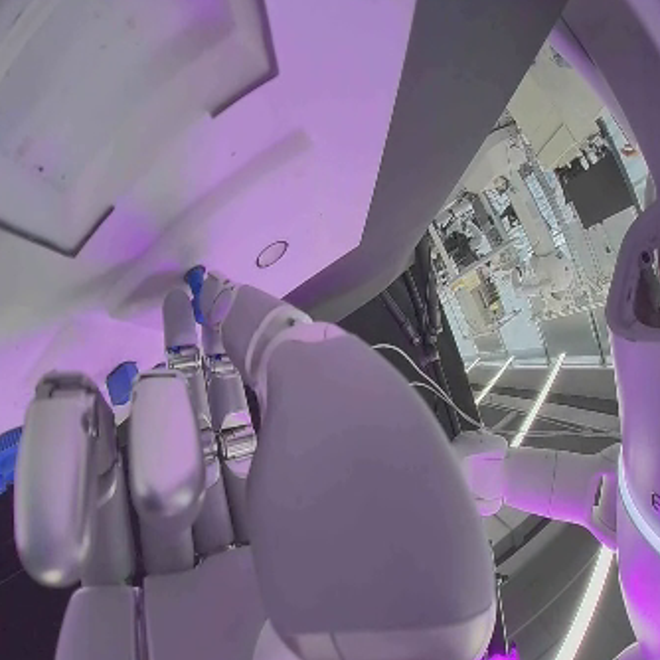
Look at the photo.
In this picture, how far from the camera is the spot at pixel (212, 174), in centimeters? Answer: 8.6 centimeters.
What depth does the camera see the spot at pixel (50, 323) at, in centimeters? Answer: 7.2 centimeters.
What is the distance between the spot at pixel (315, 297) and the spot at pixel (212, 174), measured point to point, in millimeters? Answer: 256 millimeters.
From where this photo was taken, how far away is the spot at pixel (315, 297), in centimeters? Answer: 34.1 centimeters.
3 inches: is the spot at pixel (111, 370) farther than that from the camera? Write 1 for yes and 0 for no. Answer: 1
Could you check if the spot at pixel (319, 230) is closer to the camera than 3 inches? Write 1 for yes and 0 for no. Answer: 0
